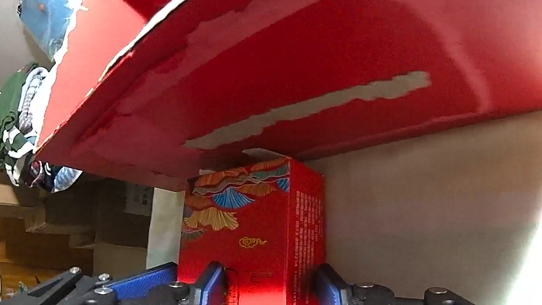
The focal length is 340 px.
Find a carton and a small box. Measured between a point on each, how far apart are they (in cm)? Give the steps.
Carton: at (360, 55), depth ≈ 9.4 cm
Small box: at (243, 222), depth ≈ 14.6 cm
Difference across the image ≈ 6.8 cm
Depth difference = 14.6 - 9.4 = 5.2 cm
Straight-line distance = sqrt(difference across the image^2 + depth difference^2) = sqrt(6.8^2 + 5.2^2) = 8.6 cm
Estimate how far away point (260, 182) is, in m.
0.14
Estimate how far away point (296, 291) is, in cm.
13.3
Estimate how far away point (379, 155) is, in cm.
16.9
